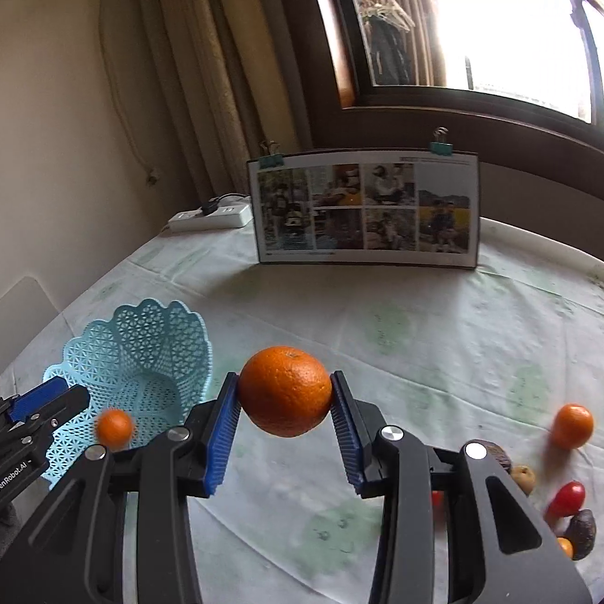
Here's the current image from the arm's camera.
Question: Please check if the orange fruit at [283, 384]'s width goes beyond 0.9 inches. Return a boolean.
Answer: True

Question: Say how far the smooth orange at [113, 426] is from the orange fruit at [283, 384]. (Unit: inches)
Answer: Roughly 7.0 inches in a straight line.

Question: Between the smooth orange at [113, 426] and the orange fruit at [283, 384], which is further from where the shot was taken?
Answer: I'd go with the smooth orange.

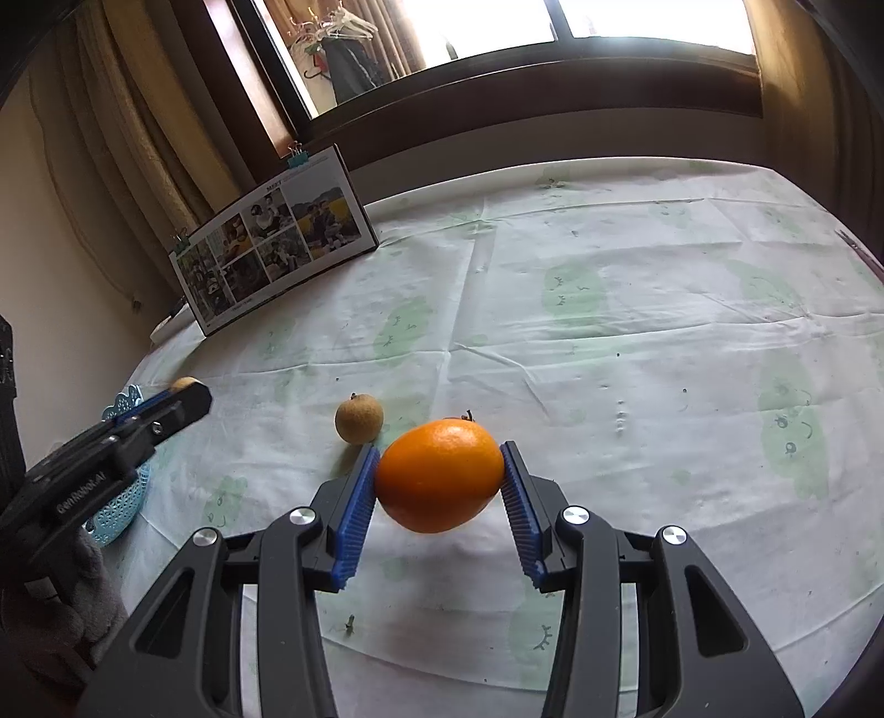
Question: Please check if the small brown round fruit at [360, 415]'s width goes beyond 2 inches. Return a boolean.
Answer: False

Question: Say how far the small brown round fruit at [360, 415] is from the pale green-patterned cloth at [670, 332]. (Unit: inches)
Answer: Roughly 7.1 inches in a straight line.

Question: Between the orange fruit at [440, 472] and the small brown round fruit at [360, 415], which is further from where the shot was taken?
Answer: I'd go with the small brown round fruit.

